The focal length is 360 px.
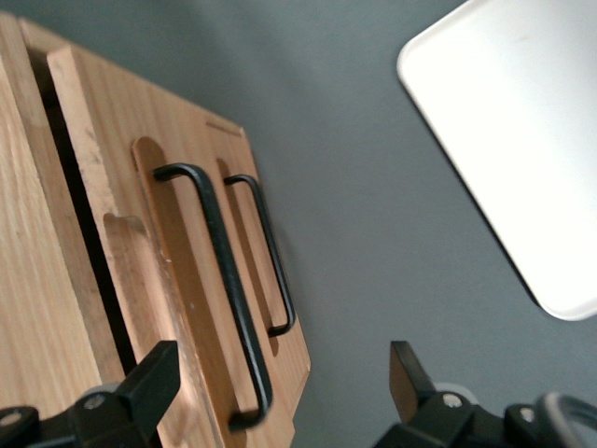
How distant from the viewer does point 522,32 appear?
41.3 cm

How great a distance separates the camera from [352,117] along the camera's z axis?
0.459 metres

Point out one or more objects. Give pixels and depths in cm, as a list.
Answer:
- top drawer (121, 271): 19.0 cm

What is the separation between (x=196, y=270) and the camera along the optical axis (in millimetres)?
225

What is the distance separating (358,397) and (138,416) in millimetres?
440

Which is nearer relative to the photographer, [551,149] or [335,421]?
[551,149]

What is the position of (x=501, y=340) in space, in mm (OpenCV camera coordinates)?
(248, 145, 445)

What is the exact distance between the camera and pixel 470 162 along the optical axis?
0.436 m

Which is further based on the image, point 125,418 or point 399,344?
point 399,344

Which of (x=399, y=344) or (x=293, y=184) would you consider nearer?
(x=399, y=344)

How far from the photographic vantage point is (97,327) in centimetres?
18.9

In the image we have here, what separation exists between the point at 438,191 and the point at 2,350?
1.416 ft

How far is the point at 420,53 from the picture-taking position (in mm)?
437

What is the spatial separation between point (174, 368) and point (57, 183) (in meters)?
0.120

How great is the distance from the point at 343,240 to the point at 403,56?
0.241 m

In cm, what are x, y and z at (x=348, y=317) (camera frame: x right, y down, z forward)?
(6.1, 12.5, 48.2)

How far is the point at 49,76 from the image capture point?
0.191 m

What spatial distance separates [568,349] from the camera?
430 millimetres
